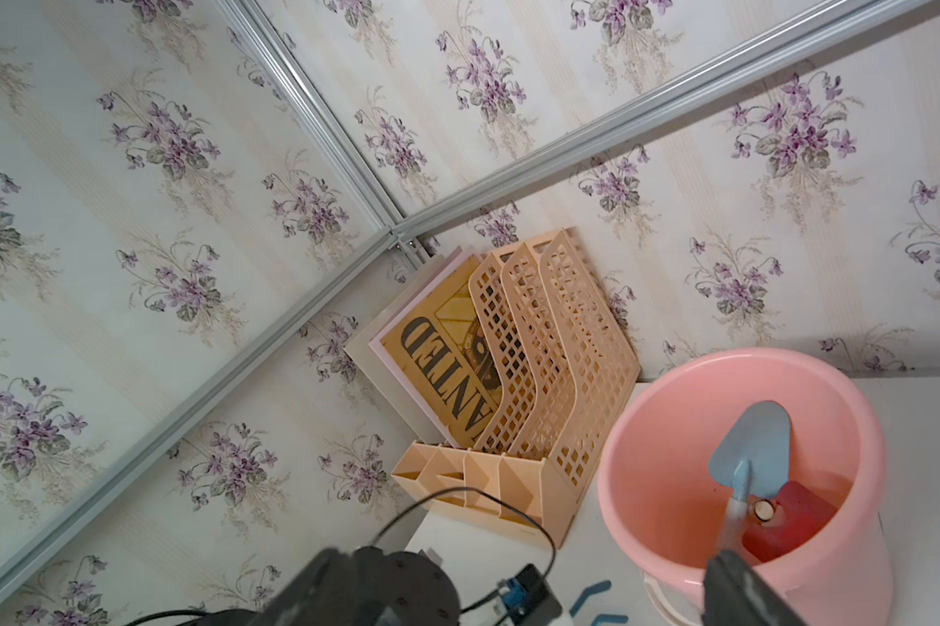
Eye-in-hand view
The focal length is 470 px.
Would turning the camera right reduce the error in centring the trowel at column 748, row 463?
Yes.
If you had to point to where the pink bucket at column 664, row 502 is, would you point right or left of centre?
Right.
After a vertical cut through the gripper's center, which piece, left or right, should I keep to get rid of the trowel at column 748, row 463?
Left.
